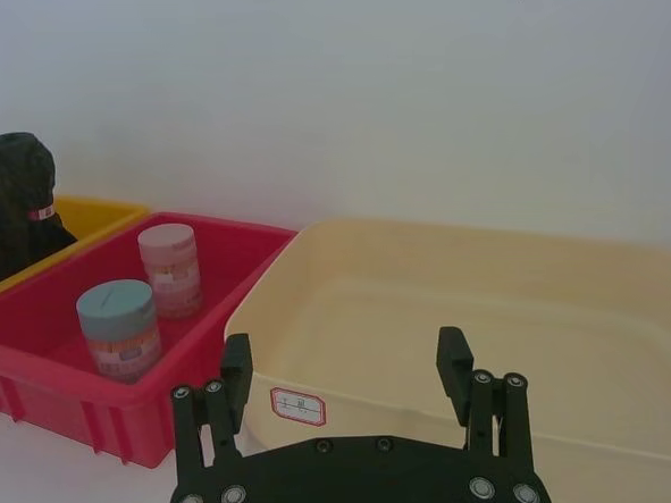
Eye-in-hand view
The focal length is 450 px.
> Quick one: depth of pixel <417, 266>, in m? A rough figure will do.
0.45 meters
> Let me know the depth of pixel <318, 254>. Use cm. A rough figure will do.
46 centimeters
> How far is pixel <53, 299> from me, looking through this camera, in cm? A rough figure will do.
37 centimeters
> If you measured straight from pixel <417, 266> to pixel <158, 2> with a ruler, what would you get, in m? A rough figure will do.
0.36 meters
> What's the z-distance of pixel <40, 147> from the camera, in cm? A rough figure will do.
41 centimeters
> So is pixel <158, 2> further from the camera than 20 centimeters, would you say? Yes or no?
Yes
